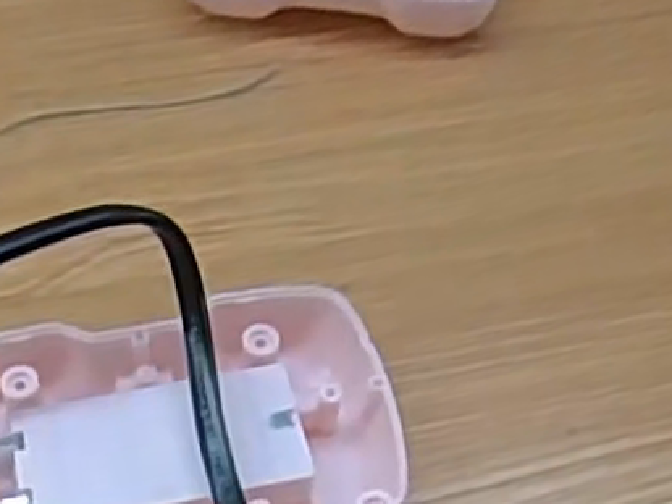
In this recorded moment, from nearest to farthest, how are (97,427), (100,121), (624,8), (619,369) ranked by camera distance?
(97,427)
(619,369)
(100,121)
(624,8)

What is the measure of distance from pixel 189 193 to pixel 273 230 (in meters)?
0.02

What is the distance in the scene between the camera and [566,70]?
0.32 m

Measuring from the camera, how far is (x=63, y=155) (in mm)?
282

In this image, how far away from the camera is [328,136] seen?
0.30m

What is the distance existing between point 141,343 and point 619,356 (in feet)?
0.34

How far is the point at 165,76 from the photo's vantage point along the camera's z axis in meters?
0.31

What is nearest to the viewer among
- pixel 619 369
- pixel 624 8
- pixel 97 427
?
pixel 97 427

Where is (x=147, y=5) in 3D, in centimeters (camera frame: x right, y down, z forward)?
(-5.1, -6.6, 32.1)

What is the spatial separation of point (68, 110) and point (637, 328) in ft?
0.47

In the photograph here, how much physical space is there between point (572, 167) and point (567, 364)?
0.192 feet

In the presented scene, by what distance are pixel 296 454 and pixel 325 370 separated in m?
0.03

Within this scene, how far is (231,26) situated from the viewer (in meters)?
0.32

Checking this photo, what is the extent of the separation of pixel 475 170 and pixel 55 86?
0.11 meters

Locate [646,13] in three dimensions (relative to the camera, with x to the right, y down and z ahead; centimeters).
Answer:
(8.7, -6.7, 33.9)

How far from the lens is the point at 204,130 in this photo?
0.29 m

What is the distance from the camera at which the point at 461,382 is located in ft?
0.83

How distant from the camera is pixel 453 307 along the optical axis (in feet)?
0.87

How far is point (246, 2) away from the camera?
0.31 metres

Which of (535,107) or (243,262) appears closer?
(243,262)

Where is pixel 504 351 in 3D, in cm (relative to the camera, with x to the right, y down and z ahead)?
(3.6, 2.1, 26.1)
